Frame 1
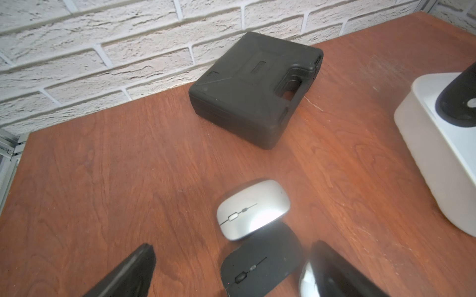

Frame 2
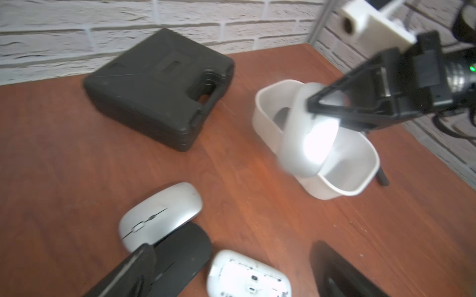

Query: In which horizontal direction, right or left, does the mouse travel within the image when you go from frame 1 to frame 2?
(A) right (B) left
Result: (B) left
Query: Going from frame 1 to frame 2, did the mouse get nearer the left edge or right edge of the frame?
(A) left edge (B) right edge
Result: (A) left edge
